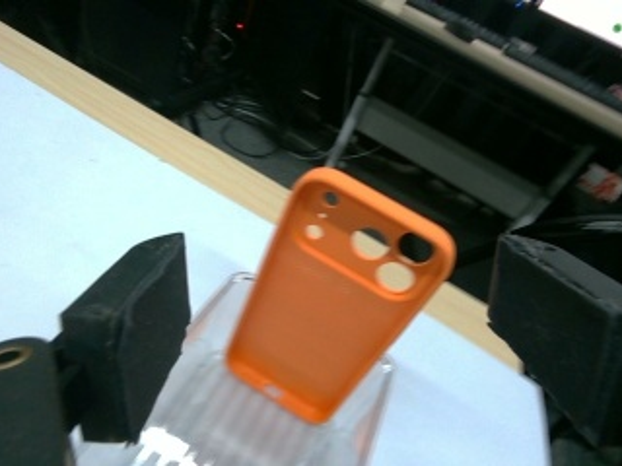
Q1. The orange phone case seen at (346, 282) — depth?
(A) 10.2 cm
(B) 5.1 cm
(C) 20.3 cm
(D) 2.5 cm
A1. C

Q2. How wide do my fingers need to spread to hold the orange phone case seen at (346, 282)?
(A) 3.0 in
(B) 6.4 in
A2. A

